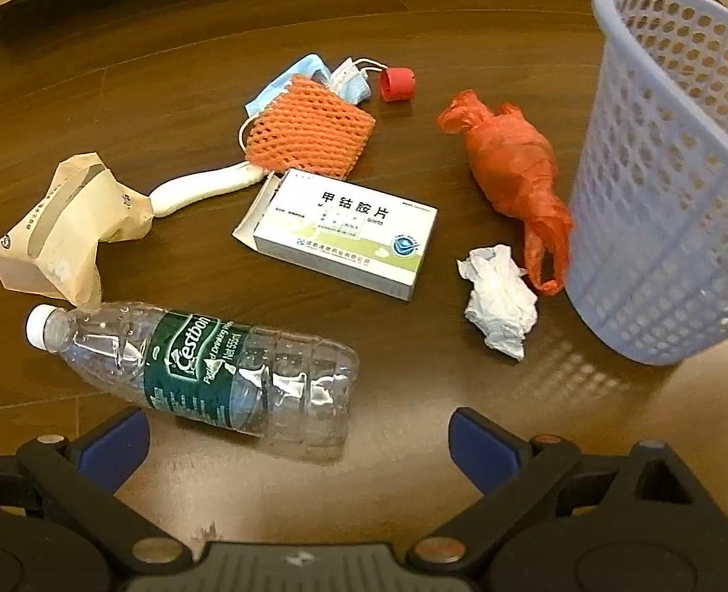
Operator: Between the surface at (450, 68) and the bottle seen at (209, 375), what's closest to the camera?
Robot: The bottle seen at (209, 375)
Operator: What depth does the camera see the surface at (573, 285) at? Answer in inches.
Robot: Approximately 13.3 inches
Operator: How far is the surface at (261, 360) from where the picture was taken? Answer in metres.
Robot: Approximately 0.251 metres
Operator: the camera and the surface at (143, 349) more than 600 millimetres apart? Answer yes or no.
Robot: No
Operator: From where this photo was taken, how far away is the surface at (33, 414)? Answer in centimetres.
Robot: Approximately 28.5 centimetres
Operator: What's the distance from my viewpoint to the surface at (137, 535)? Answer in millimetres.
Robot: Approximately 60 millimetres
